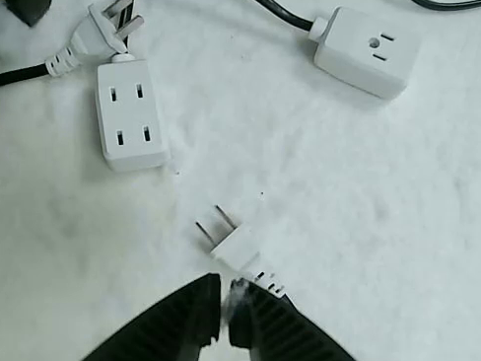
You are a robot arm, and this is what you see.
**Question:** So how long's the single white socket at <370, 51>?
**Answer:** ~4.7 cm.

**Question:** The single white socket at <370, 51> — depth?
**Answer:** ~22.1 cm.

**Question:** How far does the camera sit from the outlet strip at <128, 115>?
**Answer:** ~20.5 cm.

